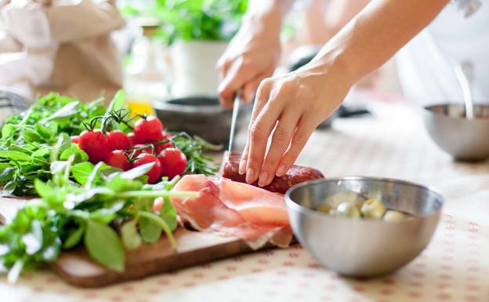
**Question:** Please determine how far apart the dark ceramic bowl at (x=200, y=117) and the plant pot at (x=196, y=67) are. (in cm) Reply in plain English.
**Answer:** About 37.0 cm apart.

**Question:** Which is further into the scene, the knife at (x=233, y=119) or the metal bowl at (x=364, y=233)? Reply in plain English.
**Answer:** The knife is further.

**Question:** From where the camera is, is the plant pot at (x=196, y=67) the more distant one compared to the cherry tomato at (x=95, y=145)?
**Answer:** Yes

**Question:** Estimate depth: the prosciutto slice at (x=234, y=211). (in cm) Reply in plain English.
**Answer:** Around 95.4 cm.

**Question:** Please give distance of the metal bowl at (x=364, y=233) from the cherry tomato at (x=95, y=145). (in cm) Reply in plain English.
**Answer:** They're about 34.4 cm apart.

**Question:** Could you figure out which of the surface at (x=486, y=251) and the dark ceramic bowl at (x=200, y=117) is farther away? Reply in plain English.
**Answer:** The dark ceramic bowl at (x=200, y=117) is further away.

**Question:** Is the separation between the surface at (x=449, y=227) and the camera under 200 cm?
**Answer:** Yes

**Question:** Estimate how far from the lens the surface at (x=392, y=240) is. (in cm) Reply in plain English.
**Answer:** About 84.3 cm from the camera.

